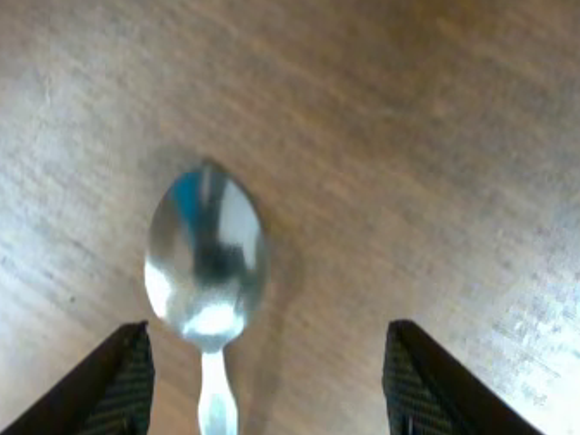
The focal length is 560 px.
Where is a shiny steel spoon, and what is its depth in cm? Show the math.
Position in the image: (208, 252)
Edges: (154, 312), (254, 312)
Apparent size = 254 - 154 = 100 px
True size ≈ 2.4 cm
Distance = focal length * true size / apparent size = 560 * 2.4 / 100 = 13.4 cm
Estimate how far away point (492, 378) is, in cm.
12.7
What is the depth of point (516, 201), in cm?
10.2
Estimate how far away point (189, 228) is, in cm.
12.6
